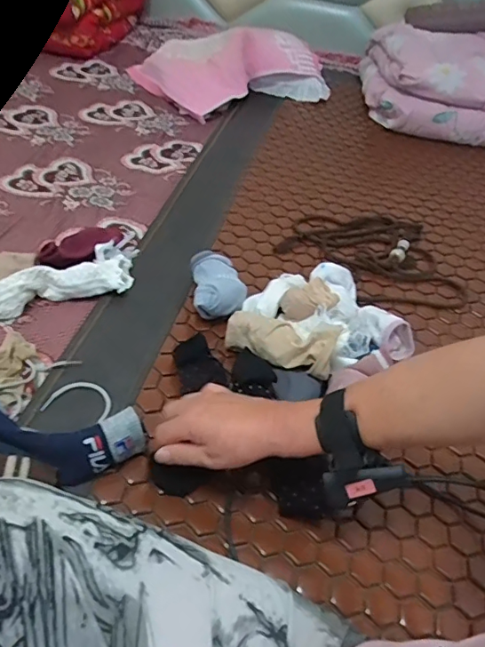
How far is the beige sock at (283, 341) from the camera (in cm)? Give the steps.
Opposite edges: (227, 324), (335, 354)
Real size ~ 13.6 cm
Size in pixels = sqrt((335 - 227)**2 + (354 - 324)**2) = 112 px
Focal length ~ 490 px
Distance = focal length * real size / size in pixels = 490 * 13.6 / 112 = 59.5 cm
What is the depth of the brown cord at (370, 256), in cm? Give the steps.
Opposite edges: (273, 248), (467, 298)
Real size ~ 33.5 cm
Size in pixels = sqrt((467 - 273)**2 + (298 - 248)**2) = 200 px
Distance = focal length * real size / size in pixels = 490 * 33.5 / 200 = 82.1 cm
